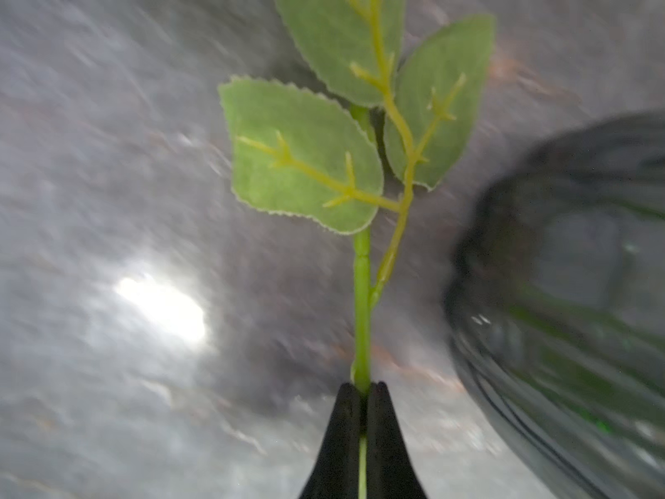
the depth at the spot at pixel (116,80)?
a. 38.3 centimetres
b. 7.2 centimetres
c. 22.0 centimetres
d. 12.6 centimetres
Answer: b
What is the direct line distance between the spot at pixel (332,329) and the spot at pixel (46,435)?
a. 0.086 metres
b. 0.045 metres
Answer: a
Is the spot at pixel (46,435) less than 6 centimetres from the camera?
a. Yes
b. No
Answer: b
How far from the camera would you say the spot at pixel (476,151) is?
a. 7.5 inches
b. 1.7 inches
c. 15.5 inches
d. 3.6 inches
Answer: d
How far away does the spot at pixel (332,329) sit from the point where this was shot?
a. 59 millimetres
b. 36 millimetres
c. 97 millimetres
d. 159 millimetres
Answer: c
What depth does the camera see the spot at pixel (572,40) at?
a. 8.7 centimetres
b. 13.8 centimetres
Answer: a
